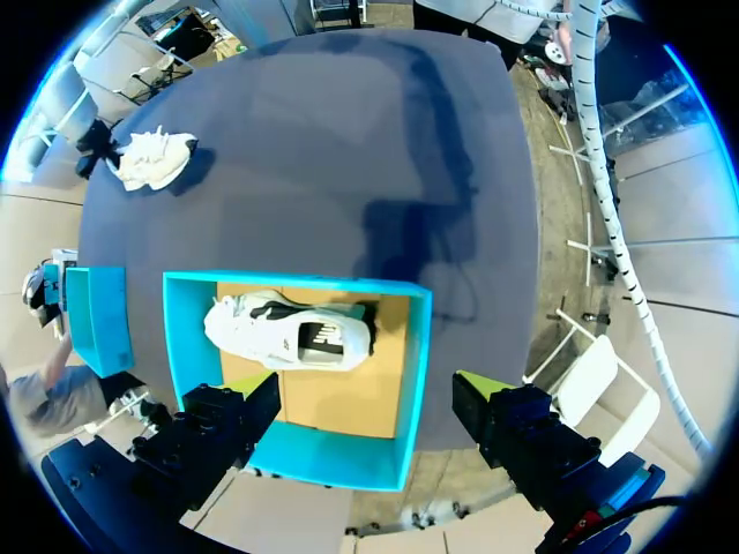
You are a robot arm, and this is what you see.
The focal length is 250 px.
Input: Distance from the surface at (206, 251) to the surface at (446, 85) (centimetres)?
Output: 59.6 cm
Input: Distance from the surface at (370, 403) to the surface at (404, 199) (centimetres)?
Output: 35.3 cm
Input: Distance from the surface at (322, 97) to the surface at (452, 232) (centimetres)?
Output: 36.9 cm
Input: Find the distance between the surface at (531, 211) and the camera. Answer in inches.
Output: 14.3 in
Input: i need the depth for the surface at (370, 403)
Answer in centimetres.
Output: 39.2 cm
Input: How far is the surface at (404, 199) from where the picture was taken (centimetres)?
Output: 38.0 cm
